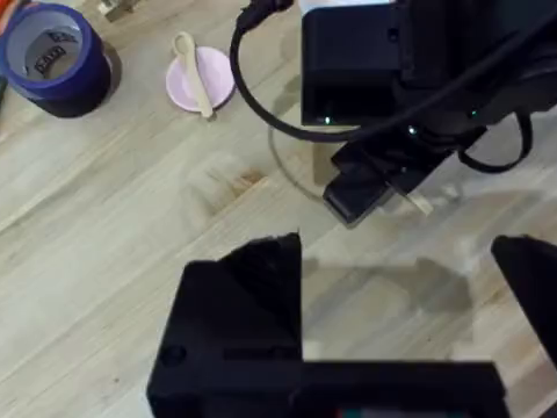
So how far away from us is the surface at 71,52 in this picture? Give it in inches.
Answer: 20.5 inches
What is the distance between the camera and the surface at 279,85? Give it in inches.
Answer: 19.2 inches
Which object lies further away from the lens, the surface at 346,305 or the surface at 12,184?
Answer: the surface at 12,184
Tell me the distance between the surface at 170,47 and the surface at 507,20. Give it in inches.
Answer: 16.2 inches
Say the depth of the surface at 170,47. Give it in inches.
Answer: 20.2 inches
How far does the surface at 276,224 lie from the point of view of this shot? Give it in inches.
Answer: 18.0 inches
